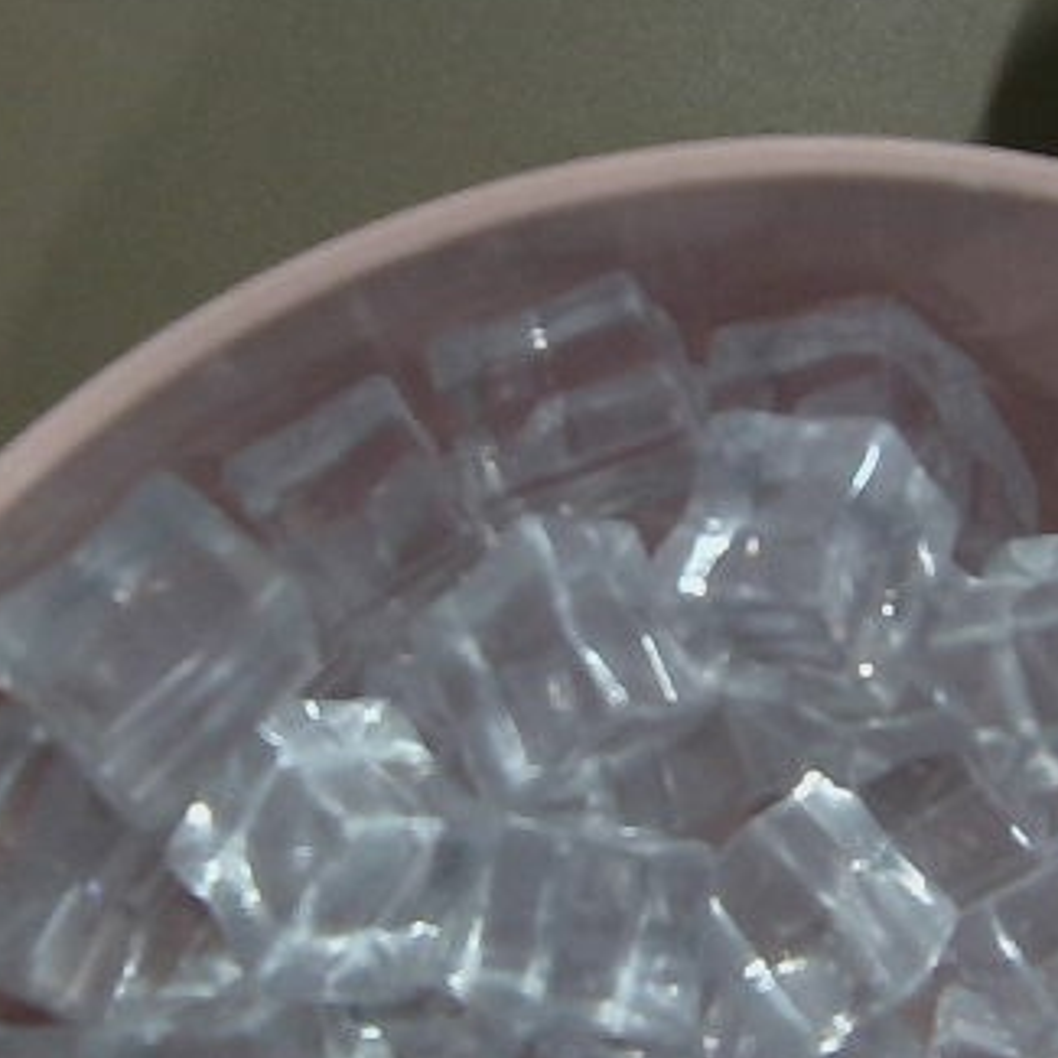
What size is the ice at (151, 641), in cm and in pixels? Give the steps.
Actual size ≈ 2.5 cm
Endpoints: (56, 737), (252, 541)
Size in pixels = √((252 - 56)² + (737 - 541)²) = 277 px
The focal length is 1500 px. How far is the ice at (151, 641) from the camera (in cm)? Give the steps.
Depth = focal length × actual size / size in pixels = 1500 × 2.5 / 277 = 13.5 cm
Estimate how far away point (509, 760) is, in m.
0.157
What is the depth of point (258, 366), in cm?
13.0
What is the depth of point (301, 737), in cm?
15.4
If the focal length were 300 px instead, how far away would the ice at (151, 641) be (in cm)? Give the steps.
Depth = focal length × actual size / size in pixels = 300 × 2.5 / 277 = 2.7 cm
